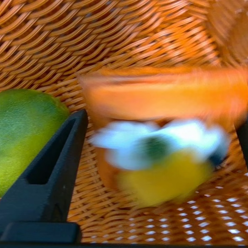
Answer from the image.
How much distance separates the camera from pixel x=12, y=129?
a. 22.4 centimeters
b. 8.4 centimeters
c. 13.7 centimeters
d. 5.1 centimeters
c.
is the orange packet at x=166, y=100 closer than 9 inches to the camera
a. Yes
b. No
a.
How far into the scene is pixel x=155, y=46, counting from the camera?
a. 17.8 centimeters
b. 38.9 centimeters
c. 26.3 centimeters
a.
